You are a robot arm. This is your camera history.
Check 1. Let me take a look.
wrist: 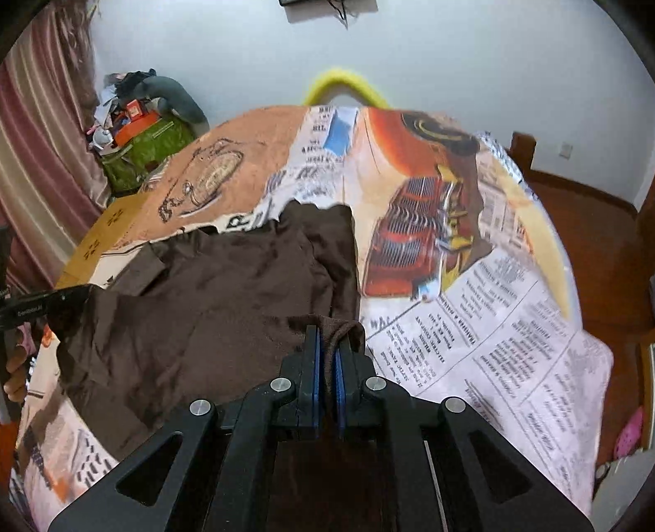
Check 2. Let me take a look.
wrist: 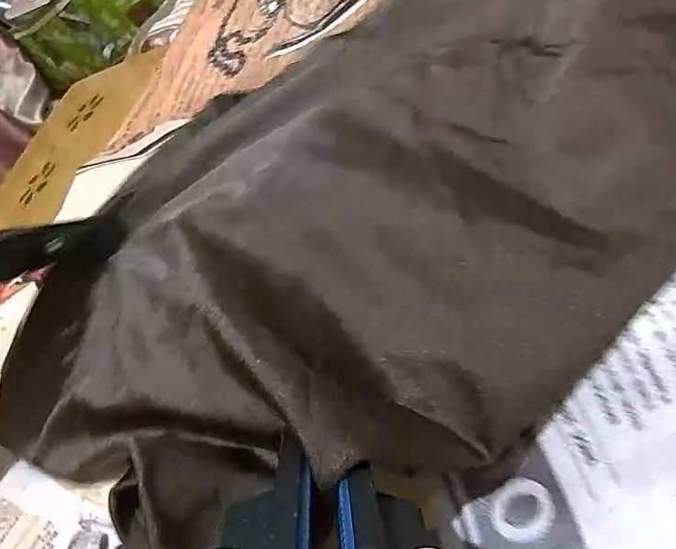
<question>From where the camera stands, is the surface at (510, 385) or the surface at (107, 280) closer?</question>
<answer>the surface at (510, 385)</answer>
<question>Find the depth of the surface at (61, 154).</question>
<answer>roughly 72.5 centimetres</answer>
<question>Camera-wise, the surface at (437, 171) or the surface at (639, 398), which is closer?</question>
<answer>the surface at (639, 398)</answer>
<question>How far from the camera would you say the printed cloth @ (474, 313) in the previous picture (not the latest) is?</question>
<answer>roughly 14.2 centimetres</answer>
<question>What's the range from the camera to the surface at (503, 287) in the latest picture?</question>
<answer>roughly 13.8 centimetres</answer>
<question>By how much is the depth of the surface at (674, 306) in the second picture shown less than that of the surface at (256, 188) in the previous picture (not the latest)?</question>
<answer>24.7 centimetres</answer>
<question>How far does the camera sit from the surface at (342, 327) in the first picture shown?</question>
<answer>roughly 12.2 centimetres</answer>
